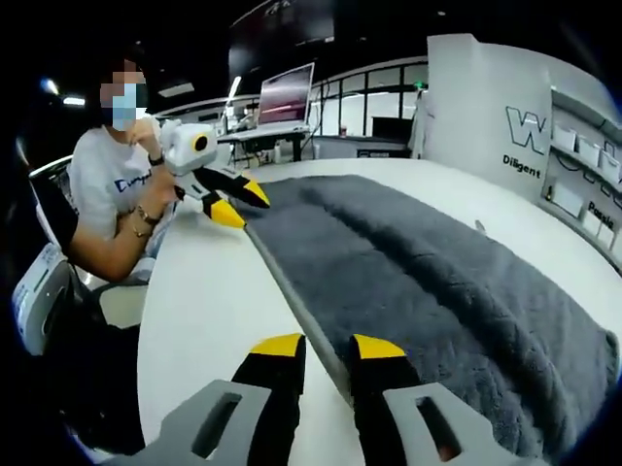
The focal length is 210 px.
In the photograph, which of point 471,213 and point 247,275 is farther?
point 471,213

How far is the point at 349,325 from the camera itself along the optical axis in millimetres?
137

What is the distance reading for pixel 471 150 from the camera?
1857mm

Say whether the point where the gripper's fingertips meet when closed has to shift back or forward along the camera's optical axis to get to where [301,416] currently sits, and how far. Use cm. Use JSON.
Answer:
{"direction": "back", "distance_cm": 4.6}

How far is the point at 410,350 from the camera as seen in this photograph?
11.5cm

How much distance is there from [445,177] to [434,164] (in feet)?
1.137

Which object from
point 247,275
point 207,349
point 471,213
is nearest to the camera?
point 207,349

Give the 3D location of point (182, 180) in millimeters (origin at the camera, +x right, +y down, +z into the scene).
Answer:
(-197, -88, 230)

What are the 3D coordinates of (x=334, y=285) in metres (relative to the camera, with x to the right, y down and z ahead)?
(0.011, 0.037, 0.172)

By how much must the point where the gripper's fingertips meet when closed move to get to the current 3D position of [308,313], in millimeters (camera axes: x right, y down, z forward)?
(-22, -2, 21)

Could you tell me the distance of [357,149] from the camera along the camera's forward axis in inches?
84.47

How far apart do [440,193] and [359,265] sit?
0.384 metres

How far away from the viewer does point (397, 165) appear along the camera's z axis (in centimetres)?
75.8

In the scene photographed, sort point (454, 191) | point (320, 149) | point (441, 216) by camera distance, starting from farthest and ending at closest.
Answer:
1. point (320, 149)
2. point (454, 191)
3. point (441, 216)

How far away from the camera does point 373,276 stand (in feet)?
0.596

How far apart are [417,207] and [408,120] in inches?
138.20

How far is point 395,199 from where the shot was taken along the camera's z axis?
0.364 m

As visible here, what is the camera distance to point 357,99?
3.891 meters

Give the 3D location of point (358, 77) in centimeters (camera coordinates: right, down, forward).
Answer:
(81.8, -379.3, 353.6)

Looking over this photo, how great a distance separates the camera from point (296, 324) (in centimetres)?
14.1

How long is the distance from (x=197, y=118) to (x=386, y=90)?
16.758ft

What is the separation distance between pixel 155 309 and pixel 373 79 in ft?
15.956

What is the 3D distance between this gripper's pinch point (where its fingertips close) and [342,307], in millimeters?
25

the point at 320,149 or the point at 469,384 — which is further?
the point at 320,149

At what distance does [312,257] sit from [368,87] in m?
4.799

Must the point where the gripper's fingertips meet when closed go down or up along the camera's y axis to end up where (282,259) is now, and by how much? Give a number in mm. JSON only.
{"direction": "up", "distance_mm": 38}

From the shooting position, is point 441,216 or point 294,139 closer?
point 441,216
